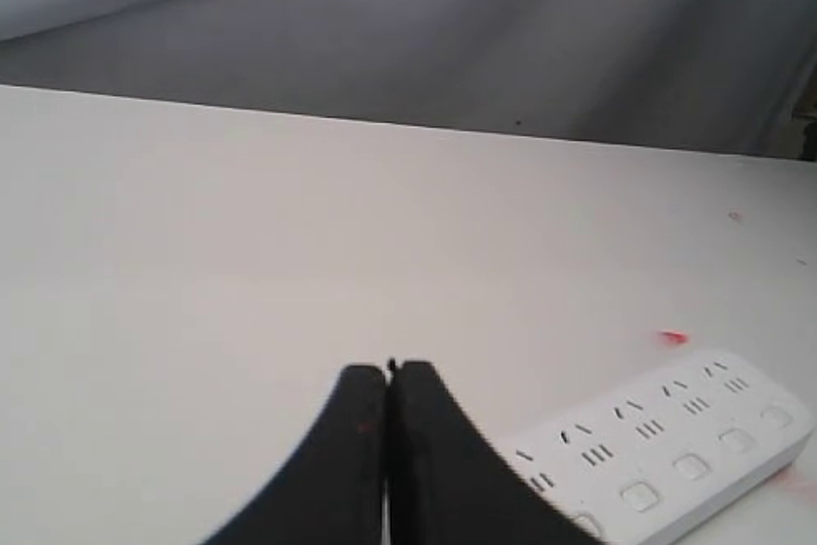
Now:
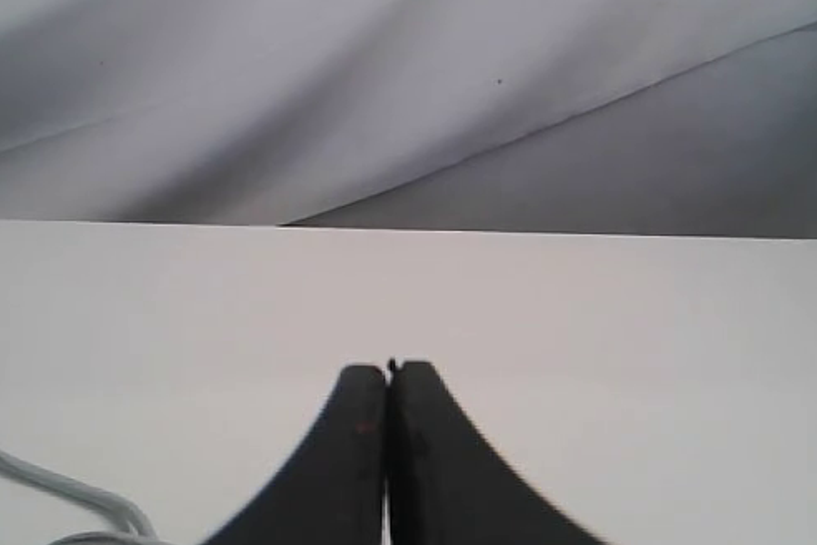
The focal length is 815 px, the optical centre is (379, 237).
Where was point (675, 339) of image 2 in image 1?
[320, 227]
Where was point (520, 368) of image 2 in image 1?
[152, 257]
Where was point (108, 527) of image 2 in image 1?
out of view
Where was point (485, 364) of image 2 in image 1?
[111, 253]
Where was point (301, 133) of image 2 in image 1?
out of view
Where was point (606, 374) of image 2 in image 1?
[246, 264]
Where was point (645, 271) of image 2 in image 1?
[300, 153]
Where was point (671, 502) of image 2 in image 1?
[292, 400]
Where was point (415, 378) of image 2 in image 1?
on the gripper
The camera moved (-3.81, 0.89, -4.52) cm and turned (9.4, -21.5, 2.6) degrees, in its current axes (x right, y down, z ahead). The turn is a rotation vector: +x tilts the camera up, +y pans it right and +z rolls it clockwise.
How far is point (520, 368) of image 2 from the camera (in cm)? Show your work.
Match in image 1: (152, 257)
Lens distortion: small
With the camera's turn undone = (152, 257) rotated by (-9.4, 21.5, -2.6) degrees = (467, 395)
Disparity in x = 467 − 520 = -53 px
Pixels from centre = 467 − 379 = 88 px
Depth = (focal length × move right − pixels from centre × move ahead) ÷ disparity = (815 × (-3.81) − 88 × (-4.52)) ÷ (-53) = (-3105.15 − (-397.76)) ÷ (-53) = -2707.39 ÷ (-53) = 51.1 cm
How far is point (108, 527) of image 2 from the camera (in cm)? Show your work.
Match in image 1: out of view, so can't triangulate
Depth by eye ≈ 38.8 cm
